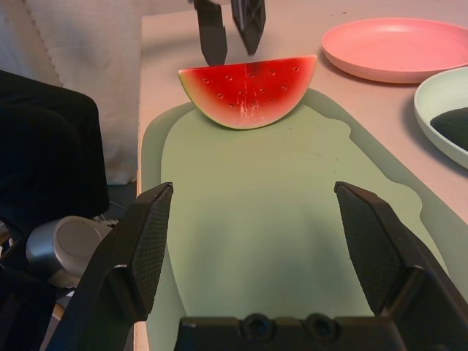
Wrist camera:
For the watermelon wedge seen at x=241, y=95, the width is 6.3 cm.
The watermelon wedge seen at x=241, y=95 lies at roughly 29.1 cm from the camera.
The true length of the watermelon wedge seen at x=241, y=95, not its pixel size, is 11.5 cm.
